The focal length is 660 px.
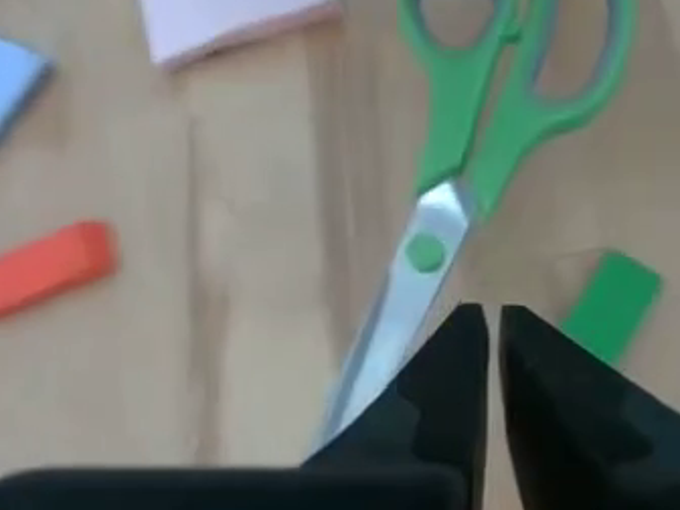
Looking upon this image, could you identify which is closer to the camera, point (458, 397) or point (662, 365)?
point (458, 397)

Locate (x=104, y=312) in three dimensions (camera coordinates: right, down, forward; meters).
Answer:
(-0.079, 0.019, 0.238)

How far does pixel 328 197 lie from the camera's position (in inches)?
9.27

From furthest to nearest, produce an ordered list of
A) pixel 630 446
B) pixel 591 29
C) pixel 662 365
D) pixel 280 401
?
pixel 591 29, pixel 280 401, pixel 662 365, pixel 630 446

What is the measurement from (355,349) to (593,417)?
14.2cm

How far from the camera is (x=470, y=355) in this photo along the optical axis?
0.277 feet

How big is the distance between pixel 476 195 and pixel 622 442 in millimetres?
121

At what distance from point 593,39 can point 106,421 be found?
8.56 inches

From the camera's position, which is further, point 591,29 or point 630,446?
point 591,29

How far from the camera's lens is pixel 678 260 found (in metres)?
0.203

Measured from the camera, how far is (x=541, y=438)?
7.9cm

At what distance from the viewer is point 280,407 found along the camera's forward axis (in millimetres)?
215

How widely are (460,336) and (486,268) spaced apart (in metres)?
0.128

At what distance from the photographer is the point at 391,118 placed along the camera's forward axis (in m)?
0.241

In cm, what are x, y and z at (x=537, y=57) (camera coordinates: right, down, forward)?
(5.7, -5.7, 18.2)

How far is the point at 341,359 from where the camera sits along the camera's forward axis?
0.706 ft

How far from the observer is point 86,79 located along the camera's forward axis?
27.4 cm

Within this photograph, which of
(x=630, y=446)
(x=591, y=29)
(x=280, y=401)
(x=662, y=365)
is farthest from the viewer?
(x=591, y=29)

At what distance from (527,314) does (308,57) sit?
0.605ft

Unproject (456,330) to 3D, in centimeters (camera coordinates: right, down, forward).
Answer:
(1.7, 1.1, 9.4)

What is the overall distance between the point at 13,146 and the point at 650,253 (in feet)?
0.787

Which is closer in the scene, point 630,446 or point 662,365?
point 630,446

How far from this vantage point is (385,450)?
6.2 centimetres
